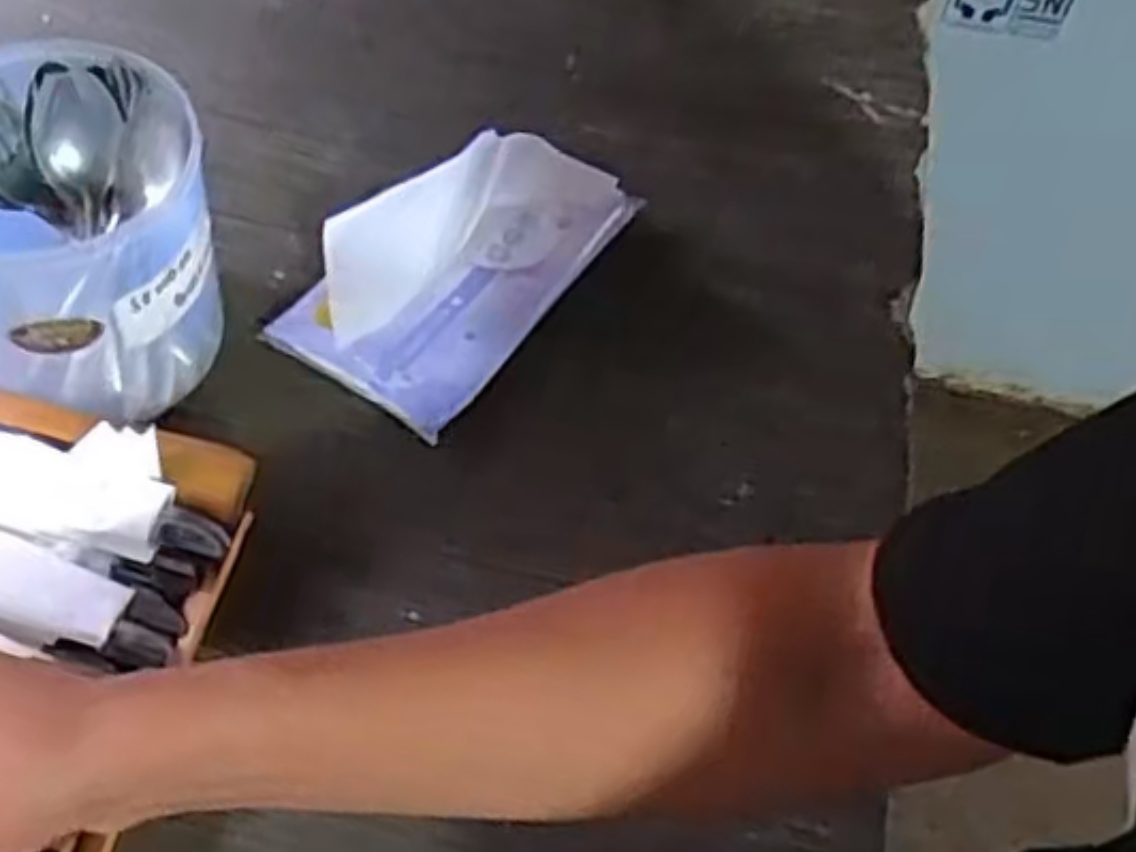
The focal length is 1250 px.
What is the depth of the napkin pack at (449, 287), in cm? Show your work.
Opposite edges: (548, 140), (337, 384)
Physical span ≈ 16.9 cm
Apparent span = √((548 - 337)² + (384 - 140)²) = 323 px
Depth = focal length · physical span / apparent span = 1250 · 16.9 / 323 = 65.4 cm
